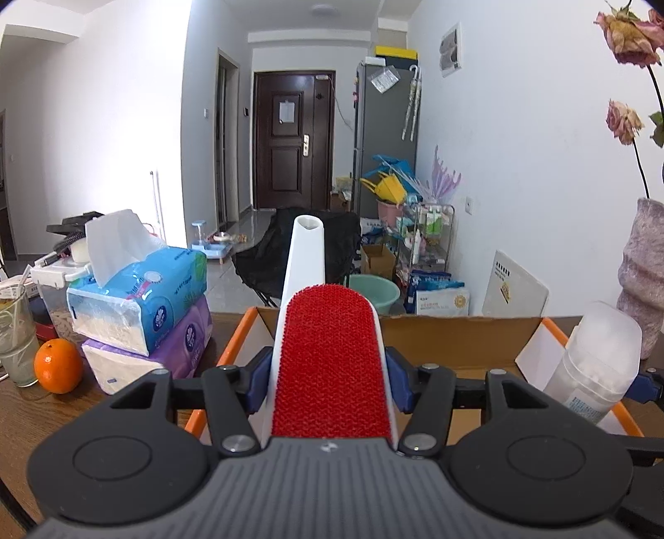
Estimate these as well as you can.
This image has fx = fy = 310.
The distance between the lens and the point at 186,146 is 2241 mm.
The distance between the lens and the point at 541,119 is 853 mm.
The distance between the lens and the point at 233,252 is 2699 mm.
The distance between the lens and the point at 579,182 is 708 mm.
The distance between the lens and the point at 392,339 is 309 mm.
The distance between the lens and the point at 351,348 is 134 mm.
